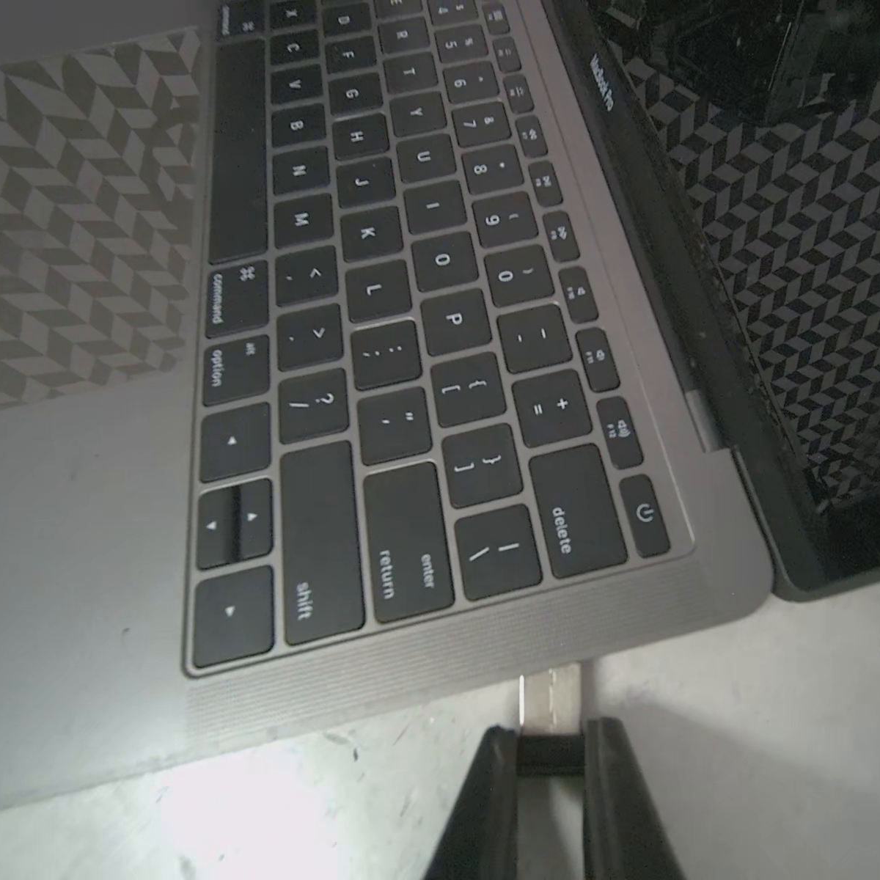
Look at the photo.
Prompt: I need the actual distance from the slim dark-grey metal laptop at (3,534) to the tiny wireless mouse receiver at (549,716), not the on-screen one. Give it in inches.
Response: 4.9 in.

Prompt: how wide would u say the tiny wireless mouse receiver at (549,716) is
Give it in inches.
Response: 0.5 in.

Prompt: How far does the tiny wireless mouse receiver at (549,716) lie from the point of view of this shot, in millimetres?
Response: 96 mm.

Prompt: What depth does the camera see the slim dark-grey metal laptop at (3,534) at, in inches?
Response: 4.2 in.

